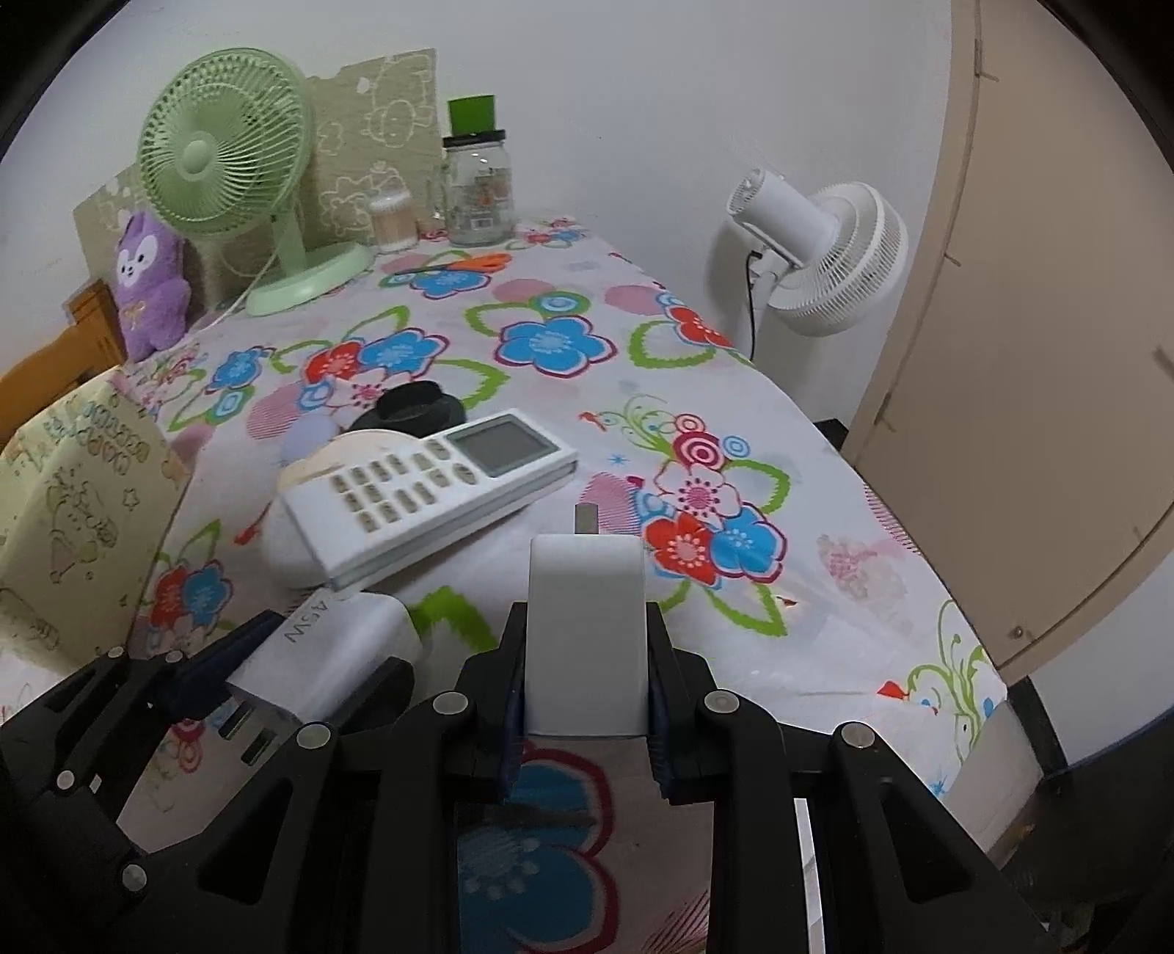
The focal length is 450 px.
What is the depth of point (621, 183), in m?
0.565
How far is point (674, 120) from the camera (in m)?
0.497
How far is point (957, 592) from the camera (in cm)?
91.0
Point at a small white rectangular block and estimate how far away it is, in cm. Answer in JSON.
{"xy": [585, 614], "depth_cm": 9.4}
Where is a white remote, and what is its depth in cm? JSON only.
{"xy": [368, 511], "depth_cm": 14.0}
